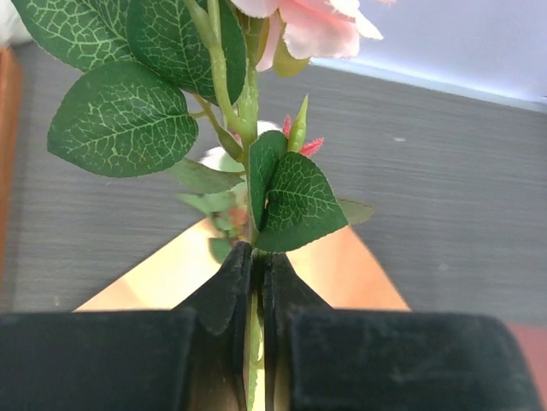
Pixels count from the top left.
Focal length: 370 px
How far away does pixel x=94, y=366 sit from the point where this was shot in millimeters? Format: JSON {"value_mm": 30}
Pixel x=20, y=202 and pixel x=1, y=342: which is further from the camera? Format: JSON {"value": "pixel x=20, y=202"}
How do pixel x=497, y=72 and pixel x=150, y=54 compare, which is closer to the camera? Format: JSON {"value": "pixel x=150, y=54"}
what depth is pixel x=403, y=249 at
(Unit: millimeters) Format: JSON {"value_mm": 554}
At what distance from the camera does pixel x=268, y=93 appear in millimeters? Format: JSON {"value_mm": 544}
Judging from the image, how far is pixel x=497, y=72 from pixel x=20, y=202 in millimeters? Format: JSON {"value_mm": 746}
